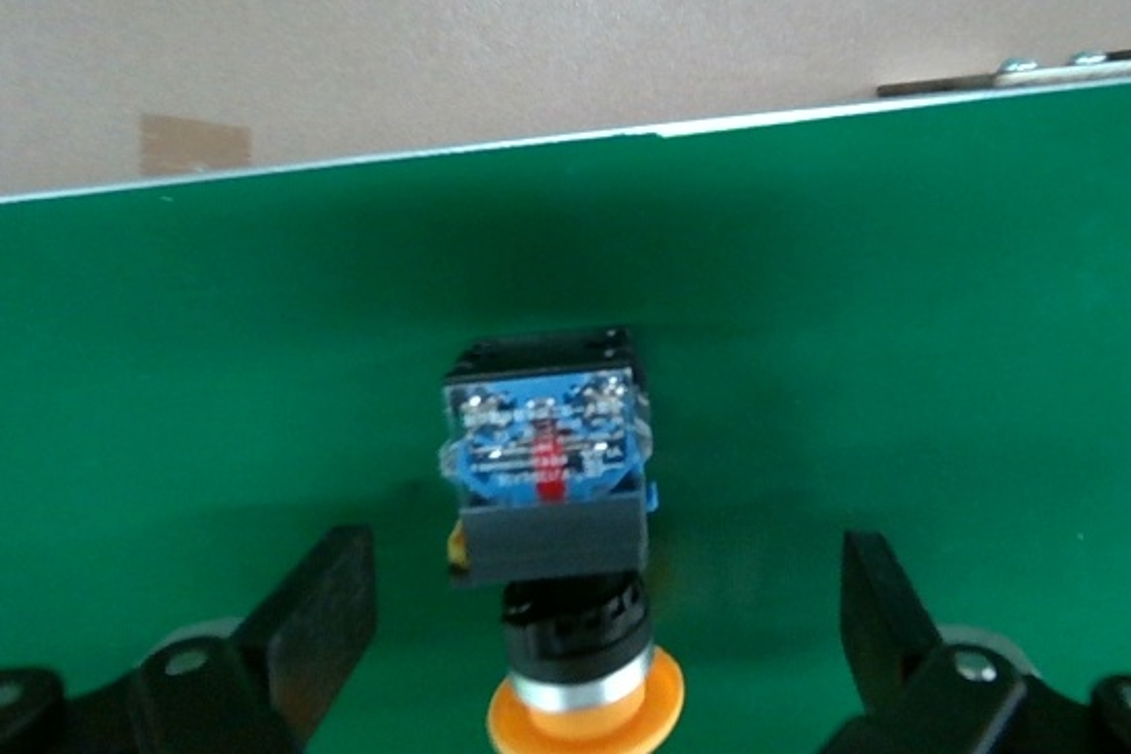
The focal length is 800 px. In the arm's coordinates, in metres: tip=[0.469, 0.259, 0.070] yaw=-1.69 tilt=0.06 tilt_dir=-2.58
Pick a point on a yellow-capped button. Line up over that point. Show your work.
Yellow-capped button: pixel (552, 516)
Where the gripper would land: (615, 552)
Gap right in the image ~ -0.009 m
Gap up in the image ~ 0.020 m
Image right, in the arm's axes = (cos(yaw), sin(yaw)) = (cos(-1.69), sin(-1.69)) = (-0.119, -0.993)
Image up, in the arm's axes = (-sin(yaw), cos(yaw)) = (0.993, -0.119)
Move = gap right * image right + gap up * image up = -0.009 * (-0.119, -0.993) + 0.020 * (0.993, -0.119) = (0.021, 0.007) m
New position = tip + move = (0.469, 0.259) + (0.021, 0.007) = (0.490, 0.266) m
Length of the move = sqrt(0.021**2 + 0.007**2) = 0.022 m
Lined up already (within 0.02 m)? 0.022 >= 0.02, so no
